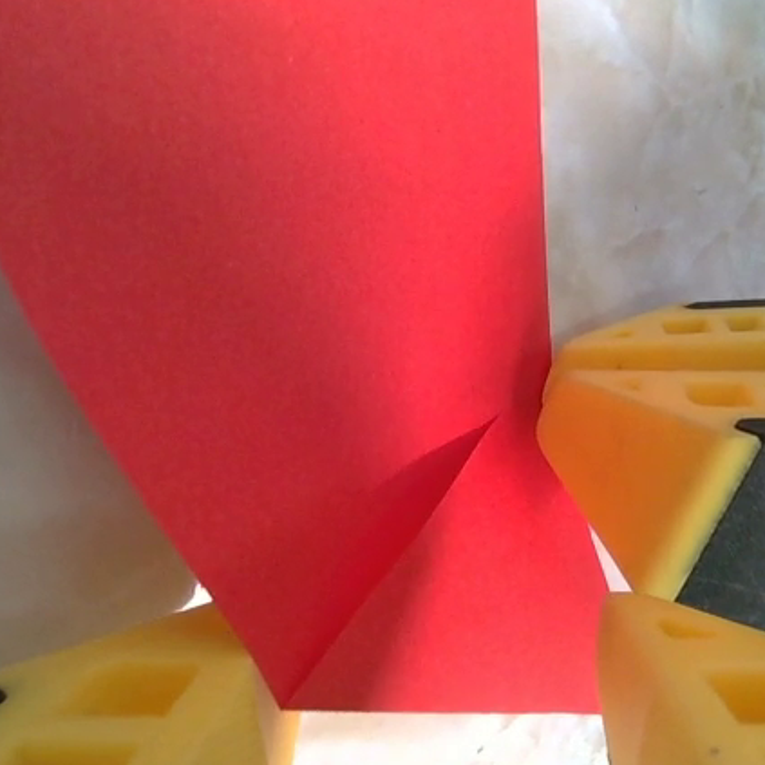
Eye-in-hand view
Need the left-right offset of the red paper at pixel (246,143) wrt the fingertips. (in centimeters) left: 2.6cm
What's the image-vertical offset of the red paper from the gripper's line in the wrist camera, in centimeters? up: 5.8cm
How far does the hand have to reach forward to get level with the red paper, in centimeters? 2.2cm
